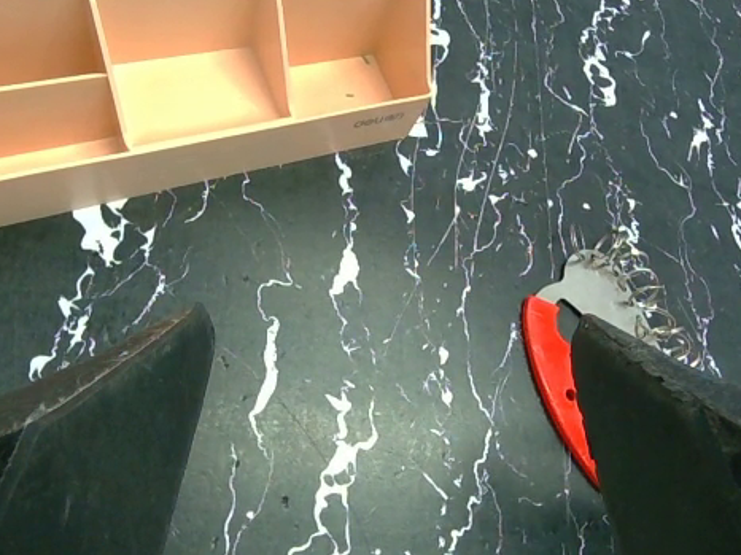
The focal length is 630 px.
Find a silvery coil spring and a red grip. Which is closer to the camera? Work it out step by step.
Silvery coil spring: pixel (614, 255), depth: about 39.3 cm
Red grip: pixel (546, 347), depth: about 34.6 cm
Depths: 34.6 < 39.3
Closer: red grip
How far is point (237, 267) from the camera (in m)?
0.318
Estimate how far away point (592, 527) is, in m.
0.321
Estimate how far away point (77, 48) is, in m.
0.281
